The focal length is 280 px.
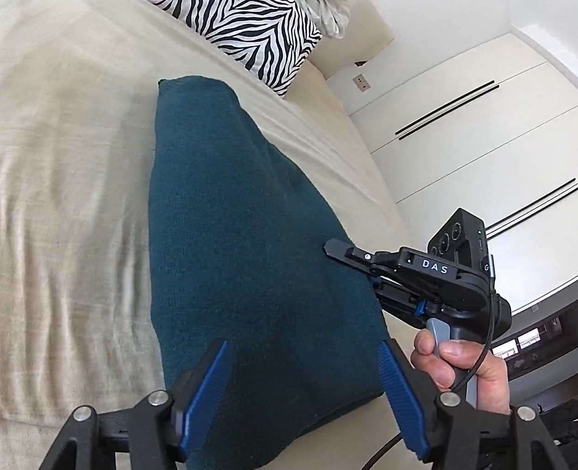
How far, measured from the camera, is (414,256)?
0.214m

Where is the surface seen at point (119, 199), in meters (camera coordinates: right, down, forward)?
(-0.121, -0.029, 0.177)

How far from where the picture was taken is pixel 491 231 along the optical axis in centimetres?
144.2

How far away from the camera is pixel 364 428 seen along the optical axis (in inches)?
10.24

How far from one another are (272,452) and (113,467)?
11.7 cm

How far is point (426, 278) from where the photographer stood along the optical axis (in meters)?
0.210

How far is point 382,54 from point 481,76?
83.2cm

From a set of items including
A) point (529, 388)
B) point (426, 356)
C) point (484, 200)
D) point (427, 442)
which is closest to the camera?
point (427, 442)

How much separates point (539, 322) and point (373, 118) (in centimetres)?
284.2

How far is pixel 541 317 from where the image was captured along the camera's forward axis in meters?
2.042

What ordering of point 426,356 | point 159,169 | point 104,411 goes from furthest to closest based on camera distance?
1. point 426,356
2. point 159,169
3. point 104,411

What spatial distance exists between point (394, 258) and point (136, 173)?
0.222 m

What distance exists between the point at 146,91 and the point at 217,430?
0.314 meters

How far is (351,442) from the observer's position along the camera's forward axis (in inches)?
9.15

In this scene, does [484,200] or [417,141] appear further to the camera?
[417,141]

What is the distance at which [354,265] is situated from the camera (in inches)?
10.28

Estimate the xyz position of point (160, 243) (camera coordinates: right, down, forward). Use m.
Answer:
(-0.078, 0.003, 0.161)

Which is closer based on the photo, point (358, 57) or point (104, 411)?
point (104, 411)

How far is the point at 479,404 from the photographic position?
0.178 m

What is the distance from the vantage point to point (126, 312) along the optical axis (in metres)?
0.145

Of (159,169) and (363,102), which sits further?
(363,102)

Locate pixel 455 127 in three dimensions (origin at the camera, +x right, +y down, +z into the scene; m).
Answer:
(1.203, -0.837, 1.728)

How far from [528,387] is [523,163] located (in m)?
3.031
